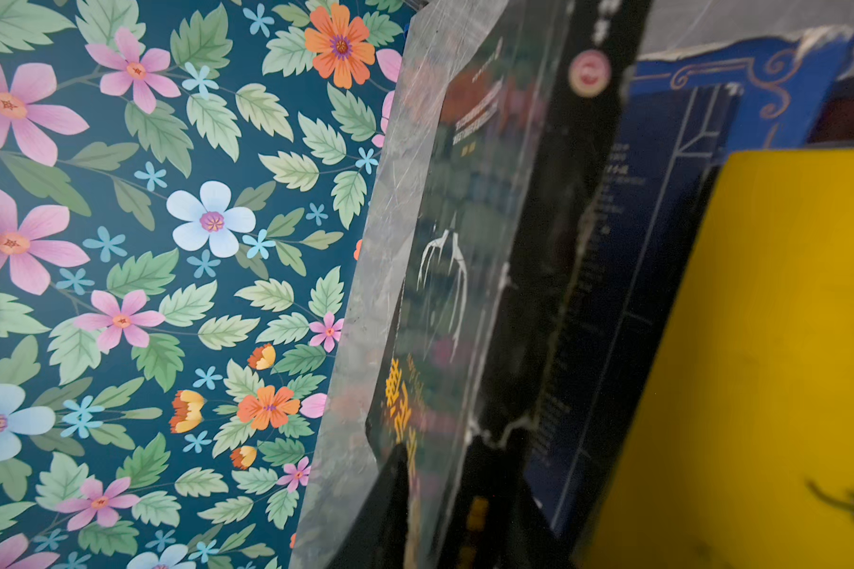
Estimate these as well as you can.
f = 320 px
Operator: Looking at the image, does the blue book at x=684, y=148 sit to the right of the end effector? Answer yes or no.
Robot: yes
Operator: wrist camera vertical offset from the tool axis to the blue book at x=684, y=148
Robot: up: 7.8 centimeters
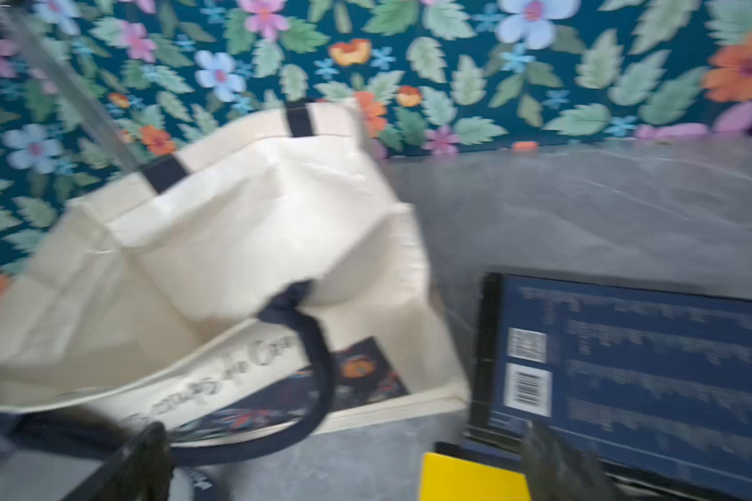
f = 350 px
Operator: Looking at the image, does the blue book at x=632, y=359 sit to the right of the end effector? Answer yes or no.
Robot: yes
Operator: wrist camera vertical offset from the tool axis to the yellow book at x=481, y=494
Robot: down: 18.5 centimeters
